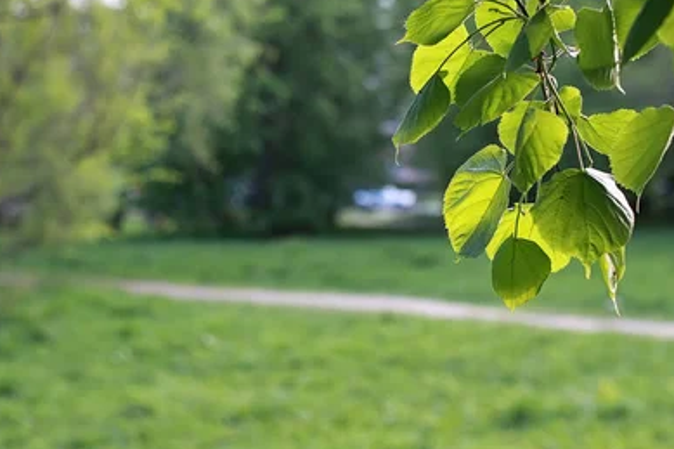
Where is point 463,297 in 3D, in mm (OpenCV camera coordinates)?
(1515, 871, 11779)

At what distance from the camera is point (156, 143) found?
9857 millimetres

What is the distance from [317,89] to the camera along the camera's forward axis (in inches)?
908

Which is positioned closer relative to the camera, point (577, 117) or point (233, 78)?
point (577, 117)

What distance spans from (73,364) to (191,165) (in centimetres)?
1493

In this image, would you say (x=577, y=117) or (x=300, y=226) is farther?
(x=300, y=226)

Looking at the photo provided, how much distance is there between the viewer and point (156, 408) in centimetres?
642

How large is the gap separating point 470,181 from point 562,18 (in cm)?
16

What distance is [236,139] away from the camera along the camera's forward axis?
22157 millimetres

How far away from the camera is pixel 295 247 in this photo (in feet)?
60.4

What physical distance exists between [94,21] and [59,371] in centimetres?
299

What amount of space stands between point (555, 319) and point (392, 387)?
11.3 ft

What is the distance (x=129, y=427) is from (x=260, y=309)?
490cm

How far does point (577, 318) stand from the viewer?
10102mm

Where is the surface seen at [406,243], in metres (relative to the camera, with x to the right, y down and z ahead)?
(1.32, 0.36, 18.57)

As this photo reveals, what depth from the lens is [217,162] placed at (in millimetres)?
23227

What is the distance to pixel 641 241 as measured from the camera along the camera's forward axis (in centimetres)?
1855

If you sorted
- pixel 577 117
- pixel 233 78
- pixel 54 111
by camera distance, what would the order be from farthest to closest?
1. pixel 233 78
2. pixel 54 111
3. pixel 577 117

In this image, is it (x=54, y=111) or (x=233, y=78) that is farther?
(x=233, y=78)

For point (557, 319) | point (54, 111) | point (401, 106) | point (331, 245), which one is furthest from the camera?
point (401, 106)

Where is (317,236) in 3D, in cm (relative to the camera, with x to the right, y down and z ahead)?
(-46, 29, 2331)

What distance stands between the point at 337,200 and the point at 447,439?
728 inches

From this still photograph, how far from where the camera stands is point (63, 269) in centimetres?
1583
